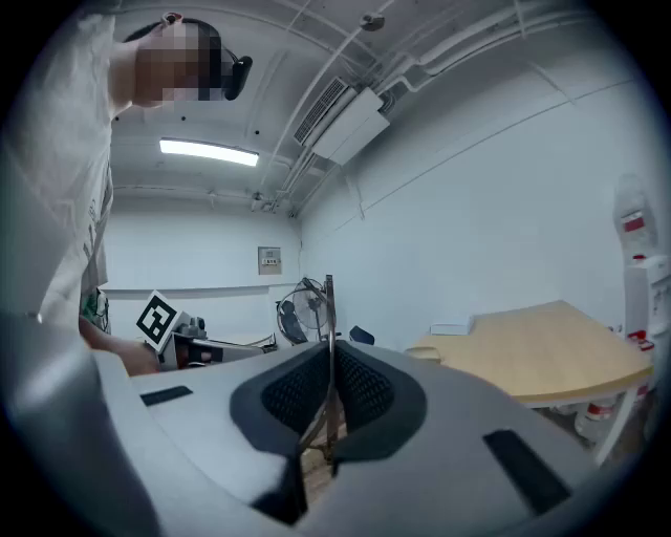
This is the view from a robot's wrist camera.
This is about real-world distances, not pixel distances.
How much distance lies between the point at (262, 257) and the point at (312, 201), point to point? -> 1.475 m
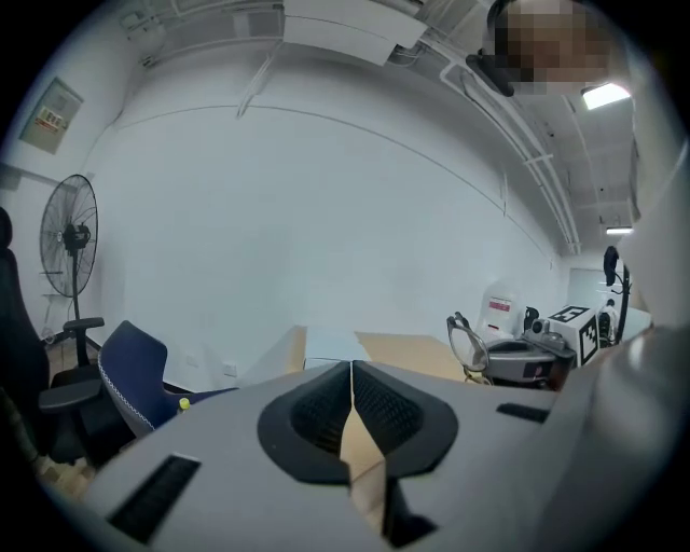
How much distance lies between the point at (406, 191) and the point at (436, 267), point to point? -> 0.602 m
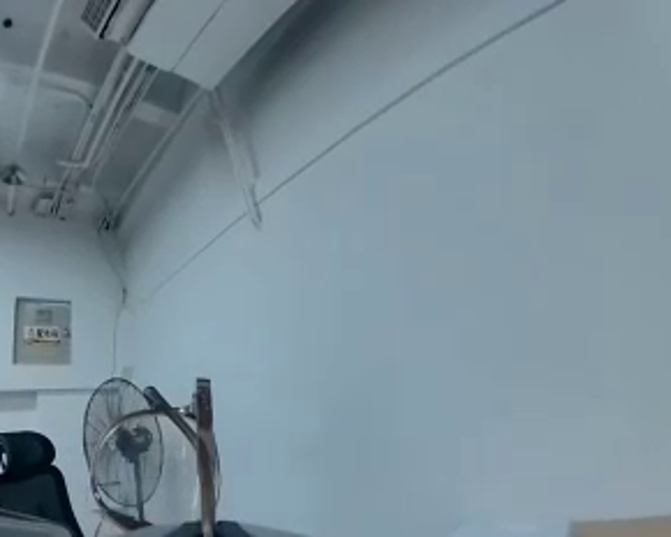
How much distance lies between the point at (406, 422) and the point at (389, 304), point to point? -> 0.389 m
